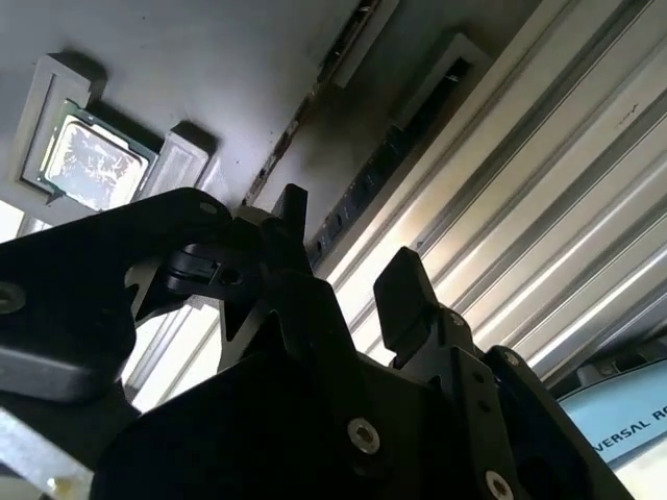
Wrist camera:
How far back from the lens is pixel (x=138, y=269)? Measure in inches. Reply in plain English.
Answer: Pixel (x=138, y=269) has a depth from the camera of 3.3in.
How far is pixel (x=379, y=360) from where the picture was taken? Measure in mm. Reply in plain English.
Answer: Pixel (x=379, y=360) lies at roughly 230mm from the camera.
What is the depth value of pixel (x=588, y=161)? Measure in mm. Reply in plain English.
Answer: From where the picture was taken, pixel (x=588, y=161) is about 179mm away.
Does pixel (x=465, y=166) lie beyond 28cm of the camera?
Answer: No
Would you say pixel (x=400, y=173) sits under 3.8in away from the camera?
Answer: No
